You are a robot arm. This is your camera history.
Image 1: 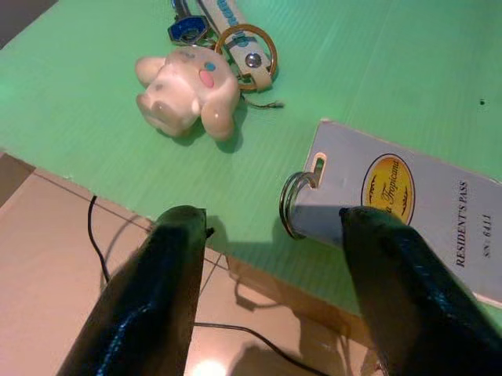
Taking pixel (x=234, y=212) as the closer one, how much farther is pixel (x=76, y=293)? 48 centimetres
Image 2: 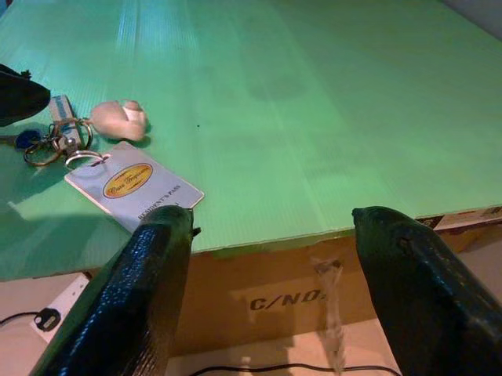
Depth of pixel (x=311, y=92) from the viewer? 29 centimetres
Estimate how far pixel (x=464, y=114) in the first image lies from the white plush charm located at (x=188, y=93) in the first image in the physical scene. 12 centimetres
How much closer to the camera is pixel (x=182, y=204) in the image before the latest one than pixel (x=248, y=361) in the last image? 53 centimetres
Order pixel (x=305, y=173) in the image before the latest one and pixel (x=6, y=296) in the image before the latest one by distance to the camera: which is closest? Pixel (x=305, y=173) in the image before the latest one
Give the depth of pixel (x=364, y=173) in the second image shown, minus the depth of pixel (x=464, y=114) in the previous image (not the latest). 8 centimetres
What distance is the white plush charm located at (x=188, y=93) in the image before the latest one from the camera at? 12 centimetres
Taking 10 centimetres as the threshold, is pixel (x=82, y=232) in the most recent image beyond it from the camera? Yes
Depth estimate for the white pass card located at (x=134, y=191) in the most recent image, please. 20 centimetres
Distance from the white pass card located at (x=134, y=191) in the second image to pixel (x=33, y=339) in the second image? 67 centimetres
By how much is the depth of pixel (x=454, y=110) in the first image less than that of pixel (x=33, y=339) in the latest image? 51 centimetres
